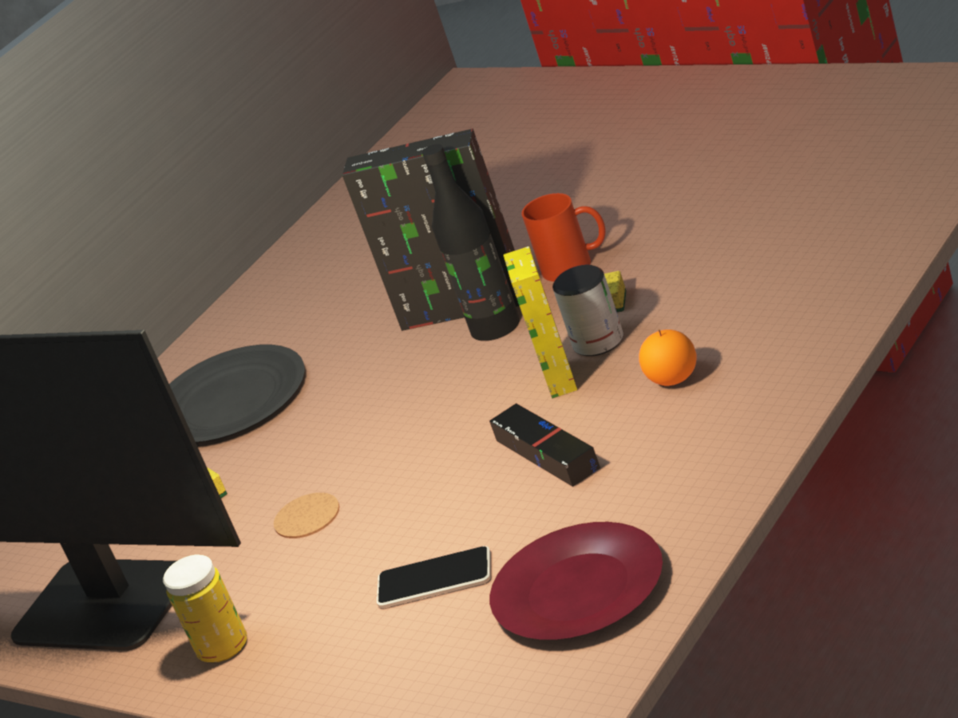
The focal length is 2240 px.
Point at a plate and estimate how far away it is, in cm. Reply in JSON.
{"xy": [236, 388], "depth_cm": 334.0}
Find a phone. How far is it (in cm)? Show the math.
Location: (433, 577)
Edges: (378, 590), (490, 563)
Size in the image = sqrt((490 - 378)^2 + (590 - 563)^2) = 115 px
Actual size ≈ 14.7 cm
Depth = focal length * actual size / size in the image = 2240 * 14.7 / 115 = 286.3 cm
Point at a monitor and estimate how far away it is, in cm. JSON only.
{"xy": [99, 482], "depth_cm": 281.6}
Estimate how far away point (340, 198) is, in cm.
377.9
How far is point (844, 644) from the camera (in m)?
3.558
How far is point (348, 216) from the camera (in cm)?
371.2
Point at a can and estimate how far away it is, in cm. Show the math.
Location: (587, 310)
Edges: (573, 267), (602, 354)
Size in the image = sqrt((602 - 573)^2 + (354 - 267)^2) = 92 px
Actual size ≈ 12.6 cm
Depth = focal length * actual size / size in the image = 2240 * 12.6 / 92 = 306.8 cm
